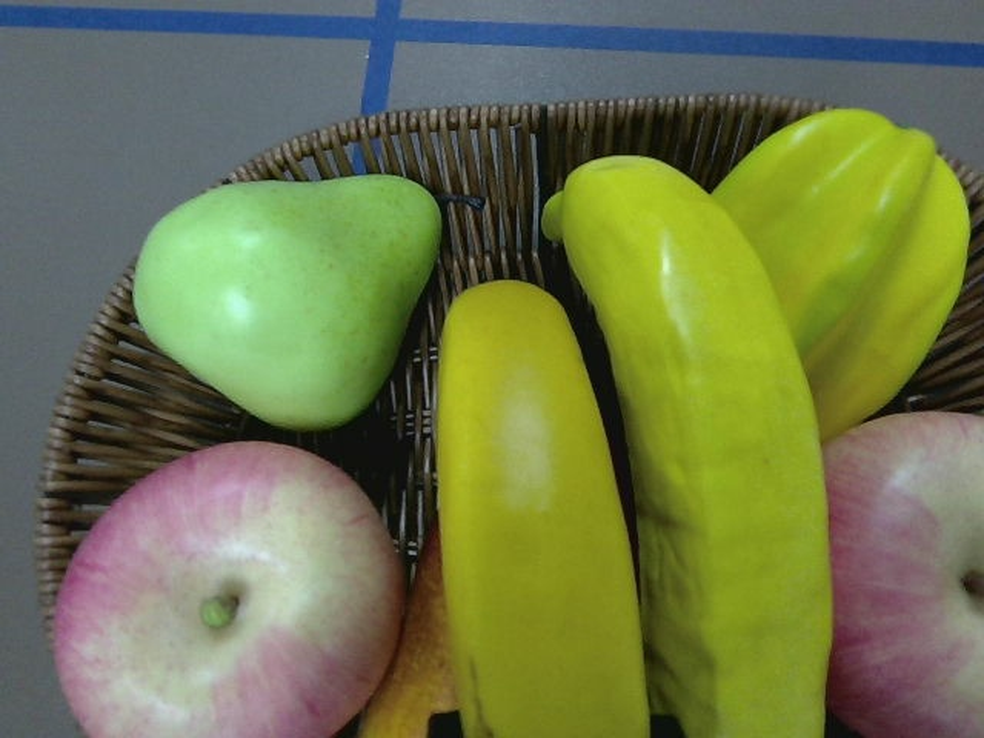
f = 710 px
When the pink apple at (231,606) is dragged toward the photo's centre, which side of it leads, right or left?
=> right
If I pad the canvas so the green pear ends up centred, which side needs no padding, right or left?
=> right
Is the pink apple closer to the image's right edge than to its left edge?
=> no
